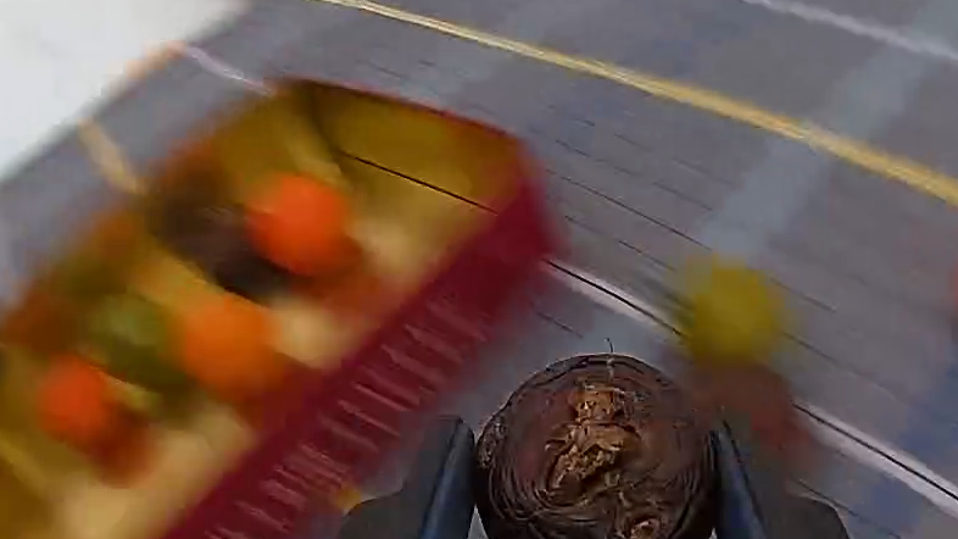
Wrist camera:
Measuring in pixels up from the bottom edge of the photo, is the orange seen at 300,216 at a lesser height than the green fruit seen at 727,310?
no
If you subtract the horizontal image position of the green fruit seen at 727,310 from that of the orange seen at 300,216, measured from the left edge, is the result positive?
no
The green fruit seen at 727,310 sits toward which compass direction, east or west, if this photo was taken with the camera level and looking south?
west
